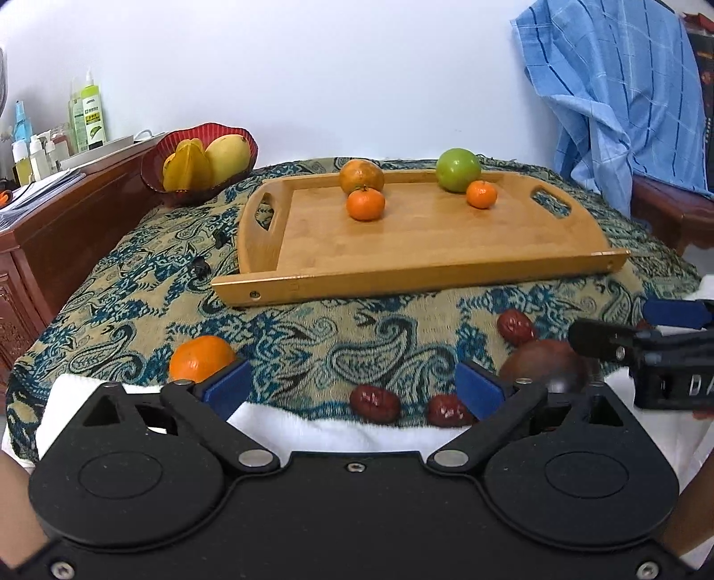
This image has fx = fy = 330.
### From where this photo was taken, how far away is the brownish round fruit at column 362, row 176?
36.3 centimeters

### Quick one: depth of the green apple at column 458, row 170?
38.8 centimeters

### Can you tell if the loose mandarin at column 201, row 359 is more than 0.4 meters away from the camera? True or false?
False

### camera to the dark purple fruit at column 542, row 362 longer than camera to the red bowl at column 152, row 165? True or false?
False

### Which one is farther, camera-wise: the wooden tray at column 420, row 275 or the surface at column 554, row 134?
The surface at column 554, row 134

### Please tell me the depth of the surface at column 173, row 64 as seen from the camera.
57.4 centimeters

